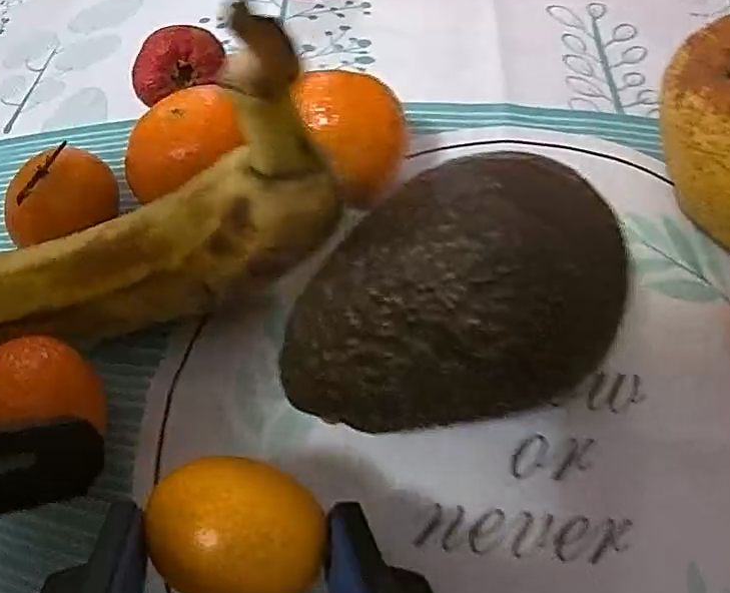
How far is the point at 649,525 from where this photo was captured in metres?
0.129

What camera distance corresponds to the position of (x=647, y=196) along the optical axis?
175mm

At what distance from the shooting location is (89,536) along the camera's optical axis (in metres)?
0.142

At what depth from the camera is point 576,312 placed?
0.115 m

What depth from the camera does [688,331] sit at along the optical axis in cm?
15.2

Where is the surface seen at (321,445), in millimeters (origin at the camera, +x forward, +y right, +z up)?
(149, -10, -37)

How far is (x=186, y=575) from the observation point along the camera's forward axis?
0.101 metres

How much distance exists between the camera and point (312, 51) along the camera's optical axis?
0.230m

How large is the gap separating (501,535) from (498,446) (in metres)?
0.022

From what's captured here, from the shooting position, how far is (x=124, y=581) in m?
0.087

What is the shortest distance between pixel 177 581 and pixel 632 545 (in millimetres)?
103

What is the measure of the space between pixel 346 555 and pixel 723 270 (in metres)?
0.137

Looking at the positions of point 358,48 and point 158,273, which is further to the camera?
point 358,48

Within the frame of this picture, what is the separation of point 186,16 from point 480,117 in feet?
0.503

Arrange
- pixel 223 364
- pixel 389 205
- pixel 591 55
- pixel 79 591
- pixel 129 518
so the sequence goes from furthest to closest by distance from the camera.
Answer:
1. pixel 591 55
2. pixel 223 364
3. pixel 389 205
4. pixel 129 518
5. pixel 79 591

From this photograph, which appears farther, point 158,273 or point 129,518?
point 158,273

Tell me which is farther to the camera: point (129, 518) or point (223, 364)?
point (223, 364)

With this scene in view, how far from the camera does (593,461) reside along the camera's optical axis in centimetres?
13.9

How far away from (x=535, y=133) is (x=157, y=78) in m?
0.131

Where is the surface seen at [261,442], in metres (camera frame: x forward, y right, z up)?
(0.151, -0.026, -0.037)

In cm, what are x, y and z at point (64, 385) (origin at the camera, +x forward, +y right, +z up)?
(13.0, -7.0, -2.0)

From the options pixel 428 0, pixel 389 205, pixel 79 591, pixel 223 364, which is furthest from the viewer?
pixel 428 0

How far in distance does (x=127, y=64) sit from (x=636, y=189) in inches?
8.43
